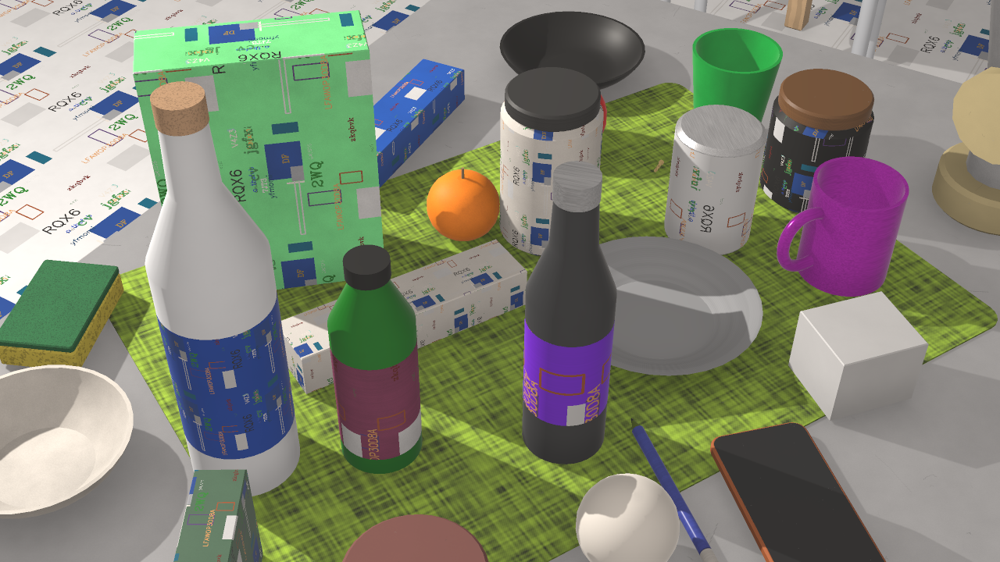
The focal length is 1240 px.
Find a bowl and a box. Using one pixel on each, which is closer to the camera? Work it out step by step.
Bowl: at (574, 45), depth ~ 131.3 cm
Box: at (856, 355), depth ~ 88.4 cm
Comparison: 88.4 < 131.3
Closer to the camera: box
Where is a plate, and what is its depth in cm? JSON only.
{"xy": [678, 307], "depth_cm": 100.3}
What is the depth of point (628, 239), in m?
1.040
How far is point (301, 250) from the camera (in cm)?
100.0
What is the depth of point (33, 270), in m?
2.217
